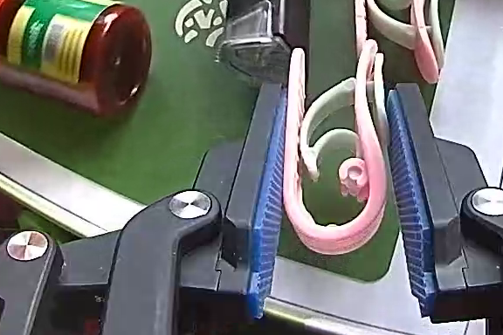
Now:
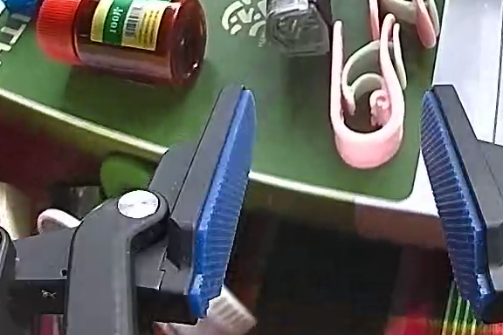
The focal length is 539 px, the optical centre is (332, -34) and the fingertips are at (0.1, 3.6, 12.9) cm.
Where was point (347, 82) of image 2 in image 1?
[308, 141]
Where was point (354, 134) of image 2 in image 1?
[319, 226]
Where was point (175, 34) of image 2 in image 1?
[107, 54]
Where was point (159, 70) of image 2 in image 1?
[84, 98]
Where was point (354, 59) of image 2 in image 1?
[320, 105]
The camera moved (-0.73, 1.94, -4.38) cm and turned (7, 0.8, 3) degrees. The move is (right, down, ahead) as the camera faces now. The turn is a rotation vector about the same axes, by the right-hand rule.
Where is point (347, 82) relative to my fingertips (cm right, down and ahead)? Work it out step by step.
Same point in image 1: (308, 141)
Lens distortion: small
Without the rotation = (308, 141) rotated by (-7, -0.8, -3) degrees = (311, 219)
Shift in y = 219 - 82 = 137 px
Pixels from centre = 219 - (-34) = 253 px
Depth = (focal length * move down - pixels from centre * move ahead) / shift = (539 * 1.94 - 253 * (-4.38)) / 137 = (1045.66 - (-1108.14)) / 137 = 2153.8 / 137 = 15.7 cm
Right of the camera = (x - centre x) * depth / focal length = (347 - 332) * 15.7 / 539 = 0.4 cm
Down from the camera = (y - centre y) * depth / focal length = (82 - (-34)) * 15.7 / 539 = 3.4 cm
From the fingertips = (right, down, depth) - fingertips = (0.4, 3.4, 15.7) - (0.1, 3.6, 12.9) = (0.3, -0.2, 2.8) cm
Between the fingers? no
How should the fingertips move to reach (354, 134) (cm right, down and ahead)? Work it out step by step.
Same point in image 1: (319, 226)
Lens distortion: large, but it has little effect on this depth
Without the rotation = (319, 226) rotated by (-7, -0.8, -3) degrees = (327, 313)
Shift in y = 313 - 134 = 179 px
Pixels from centre = 313 - (-34) = 347 px
Depth = (focal length * move down - pixels from centre * move ahead) / shift = (539 * 1.94 - 347 * (-4.38)) / 179 = (1045.66 - (-1519.86)) / 179 = 2565.52 / 179 = 14.3 cm
Right of the camera: about 0.6 cm
Down from the camera: about 4.7 cm
From the fingertips = (right, down, depth) - fingertips = (0.6, 4.7, 14.3) - (0.1, 3.6, 12.9) = (0.5, 1.1, 1.4) cm
Between the fingers? maybe
